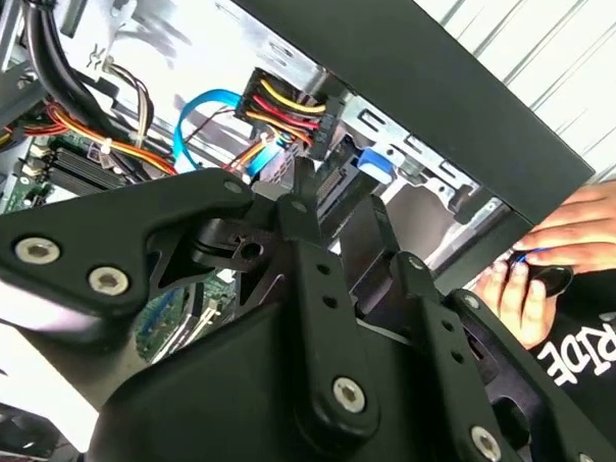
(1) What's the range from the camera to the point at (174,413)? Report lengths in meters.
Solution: It's about 0.057 meters away.
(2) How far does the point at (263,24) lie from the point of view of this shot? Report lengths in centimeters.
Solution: Approximately 13.9 centimeters.
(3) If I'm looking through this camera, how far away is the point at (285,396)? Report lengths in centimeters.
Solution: Somewhere near 6.8 centimeters.
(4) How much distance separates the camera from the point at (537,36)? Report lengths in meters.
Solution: Around 0.313 meters.
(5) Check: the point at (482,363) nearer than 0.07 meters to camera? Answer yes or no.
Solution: No
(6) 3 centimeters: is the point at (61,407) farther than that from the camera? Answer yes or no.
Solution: Yes
